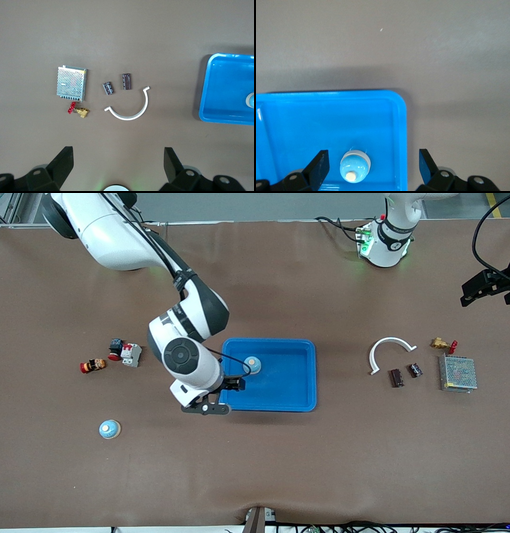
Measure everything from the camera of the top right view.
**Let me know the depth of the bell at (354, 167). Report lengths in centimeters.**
Depth: 29.7 centimeters.

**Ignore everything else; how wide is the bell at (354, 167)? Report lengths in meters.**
I'd say 0.061 meters.

